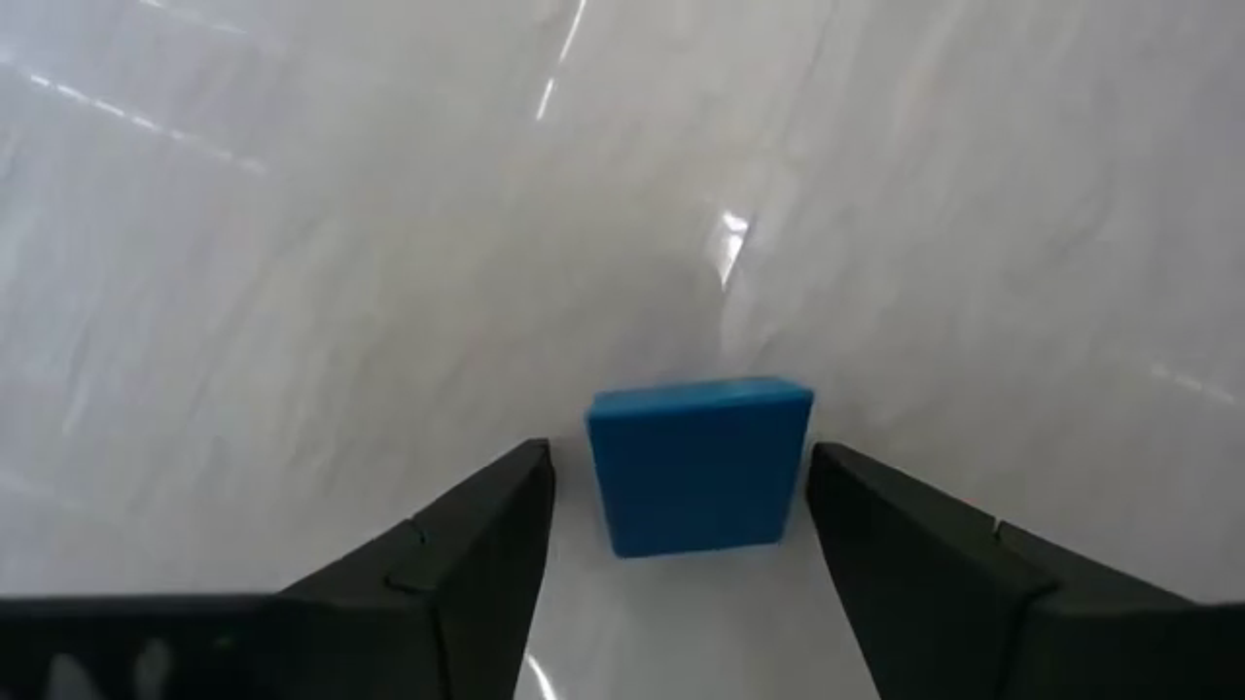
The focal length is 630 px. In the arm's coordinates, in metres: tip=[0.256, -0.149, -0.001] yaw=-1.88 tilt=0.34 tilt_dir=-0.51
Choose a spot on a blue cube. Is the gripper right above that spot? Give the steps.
Blue cube: at (701, 467)
Going straight down, the gripper lands at: (686, 465)
Error right in the image ≈ -0.002 m
Error up in the image ≈ 0.005 m
Image right, in the arm's axes = (cos(yaw), sin(yaw)) = (cos(-1.88), sin(-1.88)) = (-0.304, -0.953)
Image up, in the arm's axes = (-sin(yaw), cos(yaw)) = (0.953, -0.304)
Move = error right × image right + error up × image up = -0.002 × (-0.304, -0.953) + 0.005 × (0.953, -0.304) = (0.005, 0.000) m
Target = tip + move = (0.256, -0.149) + (0.005, 0.000) = (0.261, -0.149) m
Distance to move = √(0.005² + 0.000²) = 0.005 m
Lined up (within 0.02 m)? 0.005 < 0.02, so yes
